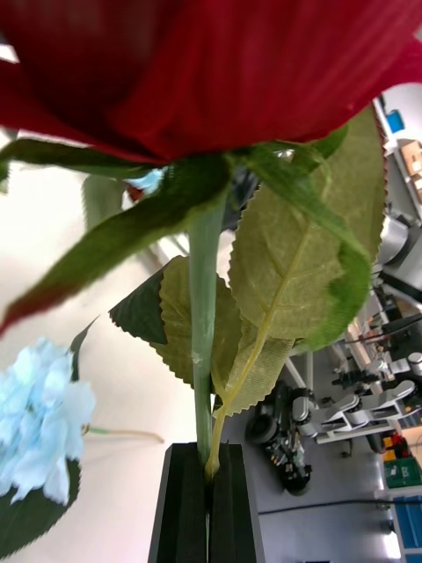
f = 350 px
Looking at this photo, would you say the surface at (48, 421) is nearer to the camera than the surface at (331, 515)? Yes or no? Yes
Tell me the distance between the camera and the surface at (258, 465). ~2.11 m
How far is the surface at (360, 414) from the surface at (48, 421)? ~2.24 m
